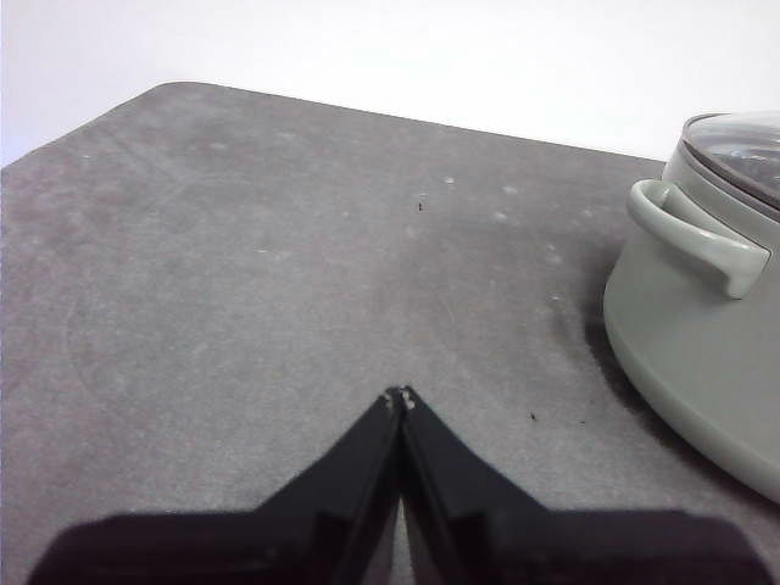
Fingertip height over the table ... 11.7 centimetres
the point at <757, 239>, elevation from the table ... 12.4 centimetres
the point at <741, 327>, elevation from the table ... 8.7 centimetres
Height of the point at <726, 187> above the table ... 13.5 centimetres
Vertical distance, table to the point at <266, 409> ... 0.0 centimetres
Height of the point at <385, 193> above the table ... 0.0 centimetres
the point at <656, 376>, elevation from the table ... 3.4 centimetres
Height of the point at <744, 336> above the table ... 8.4 centimetres
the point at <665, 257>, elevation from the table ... 9.2 centimetres
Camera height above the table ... 21.2 centimetres
